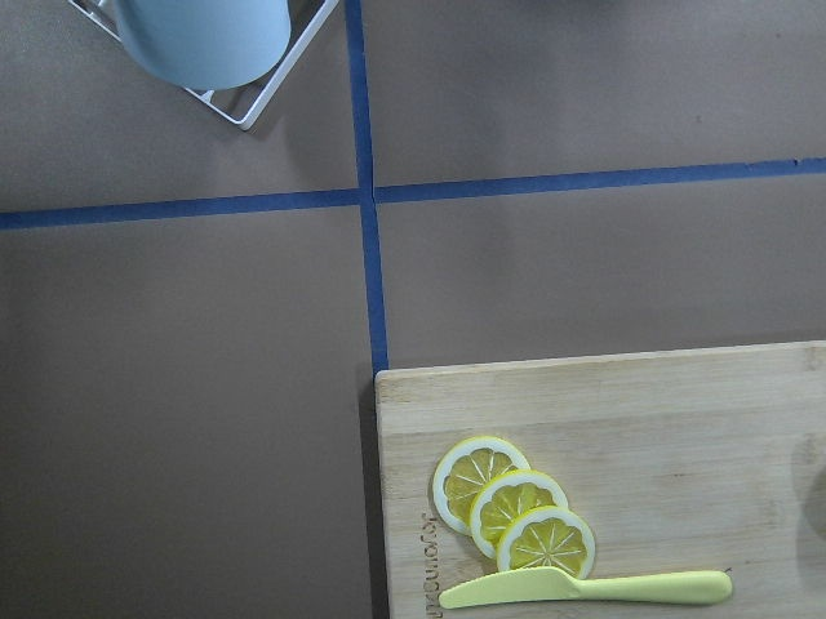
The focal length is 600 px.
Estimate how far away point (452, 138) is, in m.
0.36
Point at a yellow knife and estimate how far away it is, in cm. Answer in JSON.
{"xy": [532, 583], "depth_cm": 34.8}
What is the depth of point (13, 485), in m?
0.35
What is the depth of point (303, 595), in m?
0.36
